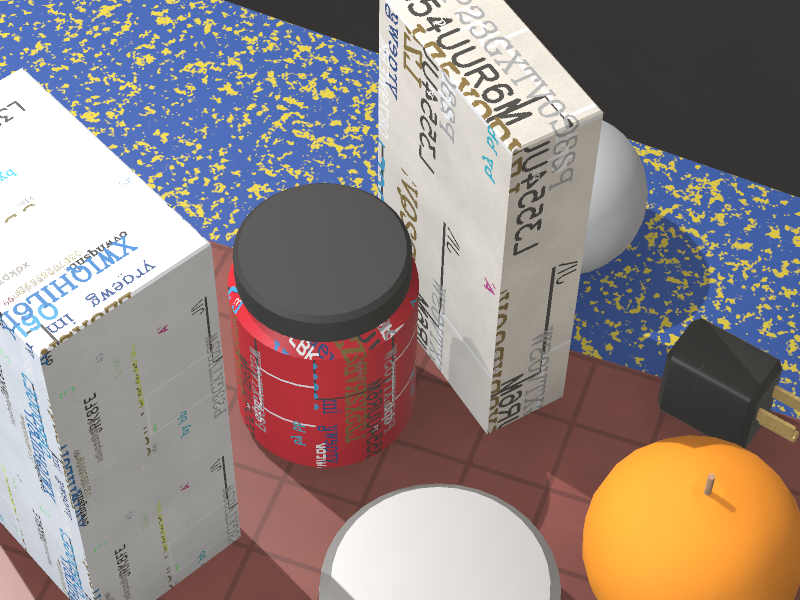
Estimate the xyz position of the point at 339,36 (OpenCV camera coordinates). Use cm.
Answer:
(-4.0, -17.5, 129.3)

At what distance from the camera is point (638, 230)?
826 mm

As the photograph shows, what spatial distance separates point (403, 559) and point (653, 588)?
89 mm

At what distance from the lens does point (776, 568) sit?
0.660m

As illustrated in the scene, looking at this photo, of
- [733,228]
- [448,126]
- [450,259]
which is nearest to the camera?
[448,126]

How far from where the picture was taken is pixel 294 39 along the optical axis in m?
0.891

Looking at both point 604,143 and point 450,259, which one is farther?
point 604,143

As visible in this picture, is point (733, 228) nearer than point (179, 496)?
No

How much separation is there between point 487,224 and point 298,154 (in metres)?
0.196

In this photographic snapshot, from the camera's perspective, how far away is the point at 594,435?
76.1 cm

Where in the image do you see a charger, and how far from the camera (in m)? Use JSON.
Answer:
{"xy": [723, 386], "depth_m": 0.732}

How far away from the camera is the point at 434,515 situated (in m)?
0.698

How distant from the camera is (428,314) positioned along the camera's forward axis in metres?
0.763

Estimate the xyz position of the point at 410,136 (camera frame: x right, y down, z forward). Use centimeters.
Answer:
(0.4, -5.9, 70.1)

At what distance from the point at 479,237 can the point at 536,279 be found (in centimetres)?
2.8

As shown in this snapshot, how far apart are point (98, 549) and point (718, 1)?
1.982 ft

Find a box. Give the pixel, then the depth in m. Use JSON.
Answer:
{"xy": [487, 194], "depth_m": 0.661}

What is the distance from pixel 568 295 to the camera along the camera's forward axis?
28.15 inches

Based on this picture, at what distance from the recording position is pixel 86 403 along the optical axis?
1.963ft
